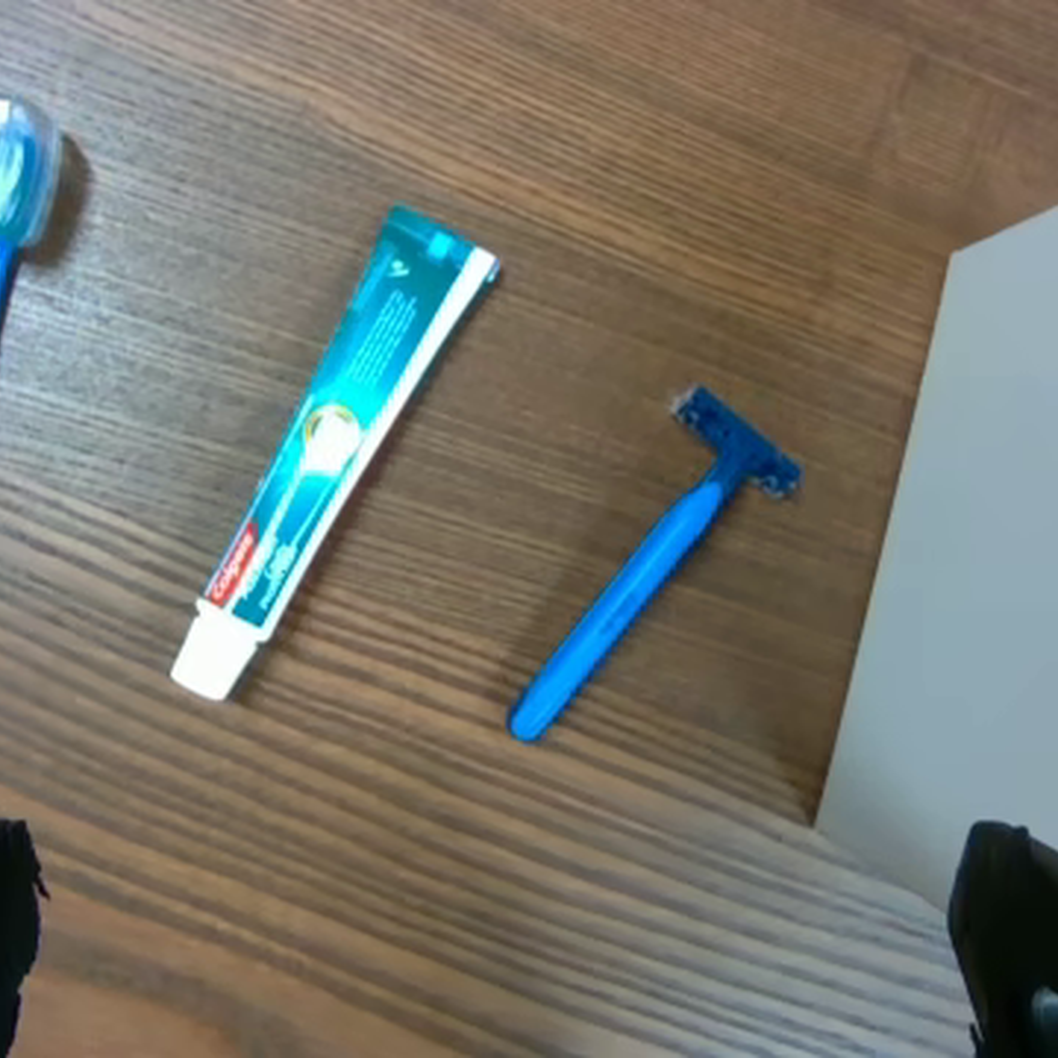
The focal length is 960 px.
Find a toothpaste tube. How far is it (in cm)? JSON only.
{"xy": [430, 274], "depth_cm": 26.3}
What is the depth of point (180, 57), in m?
0.262
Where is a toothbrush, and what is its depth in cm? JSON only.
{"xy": [13, 163], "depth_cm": 23.6}
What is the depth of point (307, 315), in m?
0.267
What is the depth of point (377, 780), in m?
0.270
